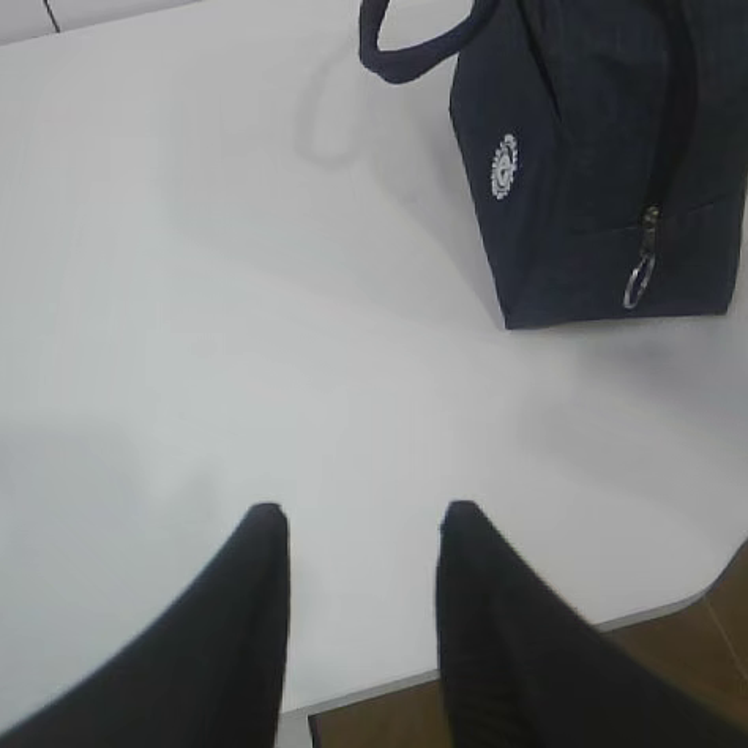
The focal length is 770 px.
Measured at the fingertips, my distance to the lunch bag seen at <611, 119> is 289mm.
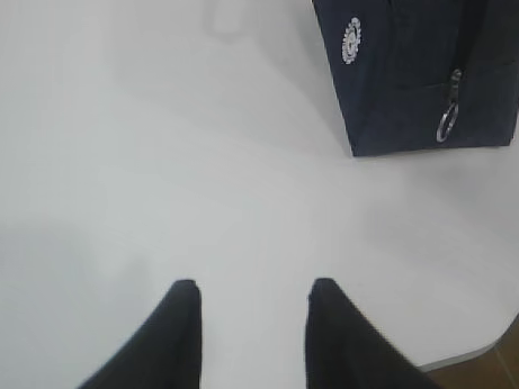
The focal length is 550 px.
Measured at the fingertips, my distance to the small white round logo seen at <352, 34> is 347mm.
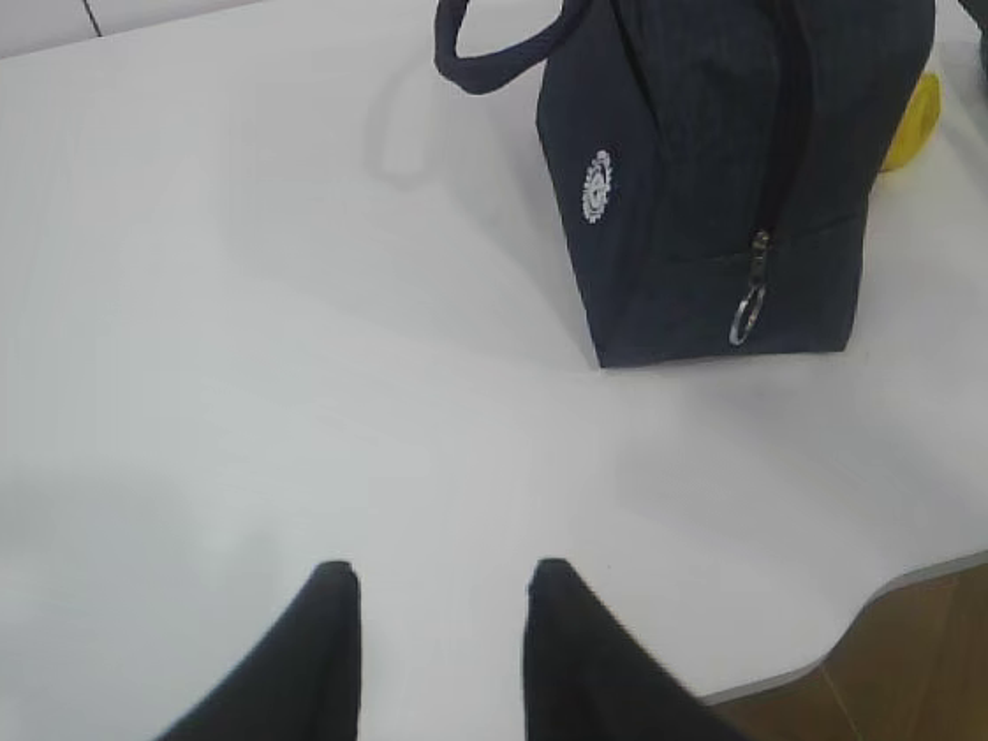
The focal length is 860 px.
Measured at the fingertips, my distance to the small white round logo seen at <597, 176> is 349mm.
